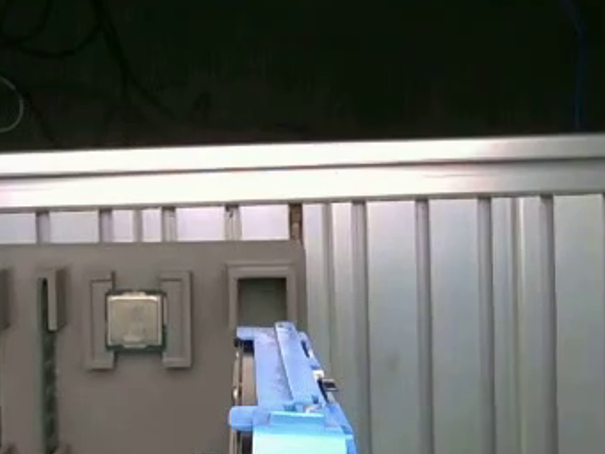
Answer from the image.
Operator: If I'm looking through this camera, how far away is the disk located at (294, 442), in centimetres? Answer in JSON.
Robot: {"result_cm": 13.1}
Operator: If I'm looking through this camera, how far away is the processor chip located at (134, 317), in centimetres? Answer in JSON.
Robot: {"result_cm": 41.9}
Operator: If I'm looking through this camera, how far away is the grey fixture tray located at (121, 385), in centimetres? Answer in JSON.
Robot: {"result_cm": 42.9}
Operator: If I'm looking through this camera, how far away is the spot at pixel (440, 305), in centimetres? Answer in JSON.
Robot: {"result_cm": 45.7}
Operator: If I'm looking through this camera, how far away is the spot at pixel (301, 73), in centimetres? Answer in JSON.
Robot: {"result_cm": 128.5}
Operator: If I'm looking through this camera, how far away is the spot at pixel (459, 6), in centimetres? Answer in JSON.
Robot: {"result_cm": 130.5}
